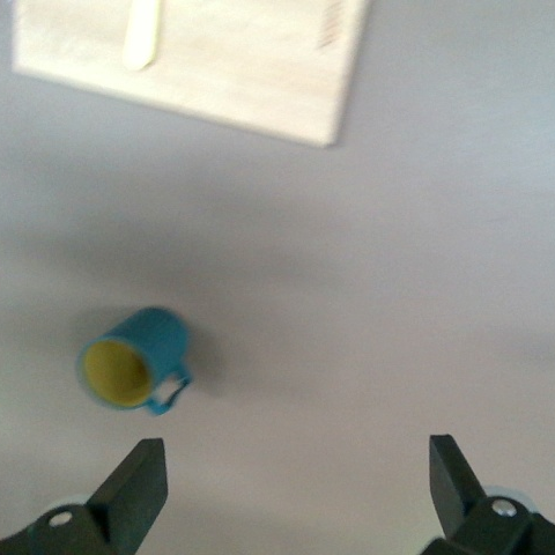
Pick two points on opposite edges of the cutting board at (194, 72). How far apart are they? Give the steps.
Actual span: about 34.4 cm
Edge pixels: (19, 72), (350, 72)
Apparent span = 350 - 19 = 331 px
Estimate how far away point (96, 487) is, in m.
0.609
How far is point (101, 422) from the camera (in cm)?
57.9
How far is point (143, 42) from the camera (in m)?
0.430
